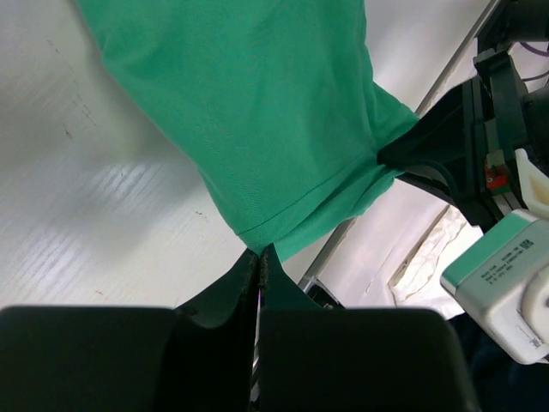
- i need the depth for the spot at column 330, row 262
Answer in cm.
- 39.8 cm
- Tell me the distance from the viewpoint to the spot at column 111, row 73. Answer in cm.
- 17.3 cm
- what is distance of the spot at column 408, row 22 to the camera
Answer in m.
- 0.358 m
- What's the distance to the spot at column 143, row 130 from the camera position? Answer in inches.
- 8.0 in
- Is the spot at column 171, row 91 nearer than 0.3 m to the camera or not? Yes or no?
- yes
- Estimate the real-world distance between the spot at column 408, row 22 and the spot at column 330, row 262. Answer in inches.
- 10.9 in
